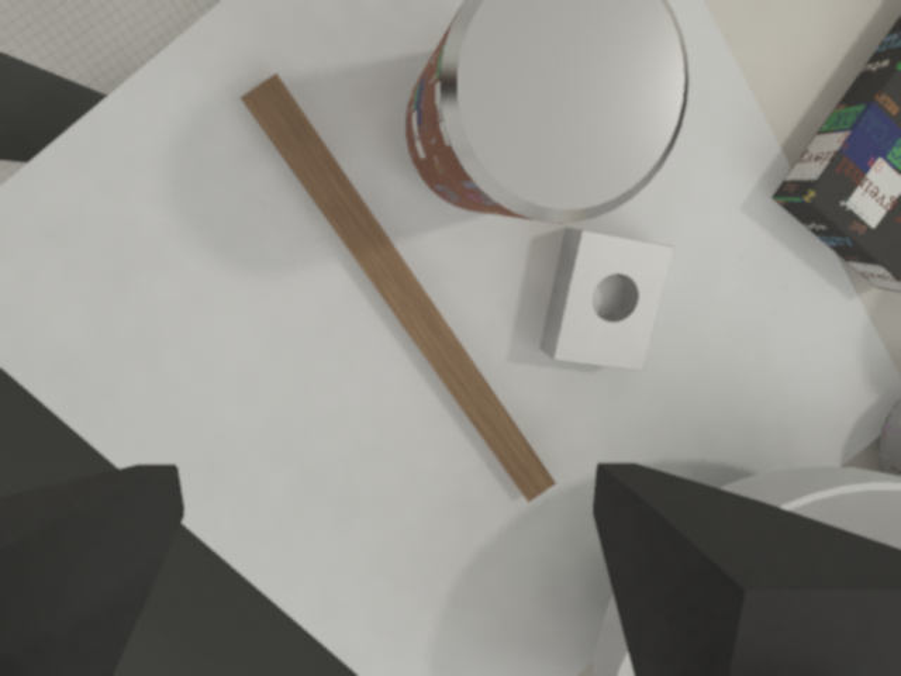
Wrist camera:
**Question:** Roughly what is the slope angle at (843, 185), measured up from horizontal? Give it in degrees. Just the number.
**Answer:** 0

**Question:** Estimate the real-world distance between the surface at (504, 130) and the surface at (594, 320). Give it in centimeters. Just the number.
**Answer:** 13.6

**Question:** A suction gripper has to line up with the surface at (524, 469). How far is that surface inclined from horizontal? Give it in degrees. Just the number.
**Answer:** 0

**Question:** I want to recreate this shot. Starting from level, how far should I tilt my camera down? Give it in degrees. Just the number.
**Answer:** 73

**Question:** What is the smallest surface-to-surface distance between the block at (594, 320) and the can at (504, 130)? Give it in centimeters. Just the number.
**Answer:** 2.4

